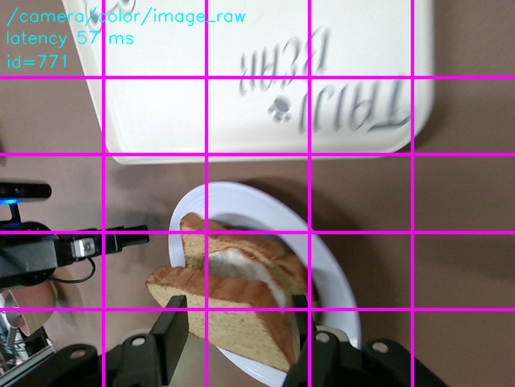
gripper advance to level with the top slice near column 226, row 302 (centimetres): 8
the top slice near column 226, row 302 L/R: left
